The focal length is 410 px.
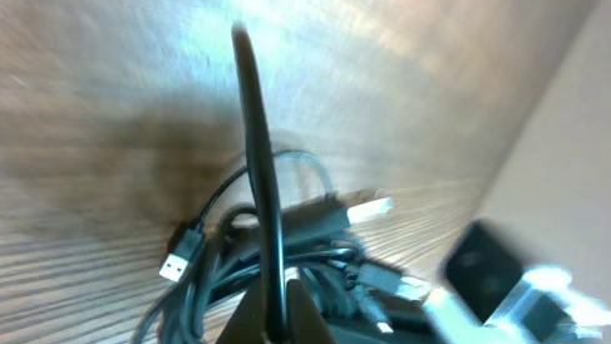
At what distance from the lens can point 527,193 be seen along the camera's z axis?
790 millimetres

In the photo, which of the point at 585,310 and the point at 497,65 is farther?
the point at 497,65

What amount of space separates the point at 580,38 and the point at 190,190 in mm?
790

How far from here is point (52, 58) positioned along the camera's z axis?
0.413 ft

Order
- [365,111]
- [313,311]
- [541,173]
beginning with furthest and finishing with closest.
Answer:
1. [541,173]
2. [365,111]
3. [313,311]

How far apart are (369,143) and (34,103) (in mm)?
241

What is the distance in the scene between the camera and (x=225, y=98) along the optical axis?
190 mm

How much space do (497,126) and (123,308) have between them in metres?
0.55

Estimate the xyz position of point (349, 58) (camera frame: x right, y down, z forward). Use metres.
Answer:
(0.026, -0.069, 0.248)

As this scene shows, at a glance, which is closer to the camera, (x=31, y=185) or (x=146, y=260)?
(x=31, y=185)

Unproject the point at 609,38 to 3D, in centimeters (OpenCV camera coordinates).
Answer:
(51.5, -22.8, 70.9)

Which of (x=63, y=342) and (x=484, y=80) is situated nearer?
(x=63, y=342)

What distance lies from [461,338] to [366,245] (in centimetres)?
22.9

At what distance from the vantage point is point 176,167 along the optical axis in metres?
0.19

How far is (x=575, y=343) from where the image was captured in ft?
0.64

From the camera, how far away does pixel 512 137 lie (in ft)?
2.33

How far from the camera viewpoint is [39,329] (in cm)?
17.6

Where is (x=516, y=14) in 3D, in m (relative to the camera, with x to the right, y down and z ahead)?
(0.218, -0.164, 0.427)

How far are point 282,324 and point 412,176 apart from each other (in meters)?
0.38

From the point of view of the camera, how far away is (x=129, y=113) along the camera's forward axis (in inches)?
6.17

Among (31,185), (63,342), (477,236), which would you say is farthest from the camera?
(477,236)

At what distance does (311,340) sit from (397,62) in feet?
0.85

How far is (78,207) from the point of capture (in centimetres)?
16.0
